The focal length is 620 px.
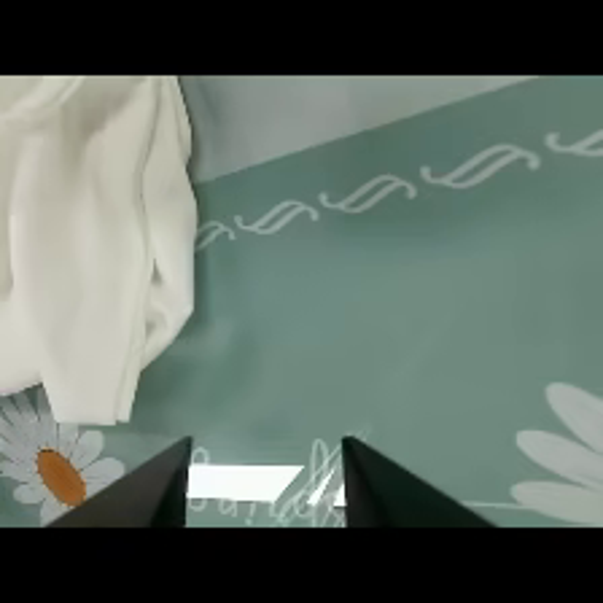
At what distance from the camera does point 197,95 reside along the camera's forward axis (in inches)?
8.92

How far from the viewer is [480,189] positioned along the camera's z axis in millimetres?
189

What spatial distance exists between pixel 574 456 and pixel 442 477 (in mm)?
48

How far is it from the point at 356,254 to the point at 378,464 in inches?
3.21

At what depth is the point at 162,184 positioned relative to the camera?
0.776 feet

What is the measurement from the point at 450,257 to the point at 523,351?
0.039 meters

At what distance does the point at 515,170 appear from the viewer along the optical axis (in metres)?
0.183

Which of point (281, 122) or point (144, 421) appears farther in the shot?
point (144, 421)

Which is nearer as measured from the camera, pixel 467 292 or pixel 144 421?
pixel 467 292

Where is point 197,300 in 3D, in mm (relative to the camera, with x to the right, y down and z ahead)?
(-28, -15, 267)

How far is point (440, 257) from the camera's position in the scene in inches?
8.04

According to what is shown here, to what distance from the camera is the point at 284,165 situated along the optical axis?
0.725 feet

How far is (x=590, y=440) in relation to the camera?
20.2 cm

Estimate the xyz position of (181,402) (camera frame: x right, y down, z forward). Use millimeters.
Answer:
(-38, 32, 294)

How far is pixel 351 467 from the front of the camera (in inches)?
7.07

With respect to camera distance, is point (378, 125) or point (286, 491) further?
point (286, 491)

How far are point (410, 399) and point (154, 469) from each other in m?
0.107

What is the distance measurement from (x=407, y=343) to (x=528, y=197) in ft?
0.209

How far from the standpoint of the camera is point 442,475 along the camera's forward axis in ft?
0.769

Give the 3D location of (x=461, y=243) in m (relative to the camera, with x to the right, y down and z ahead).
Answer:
(0.064, -0.029, 0.199)

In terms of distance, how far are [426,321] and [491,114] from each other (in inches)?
2.74
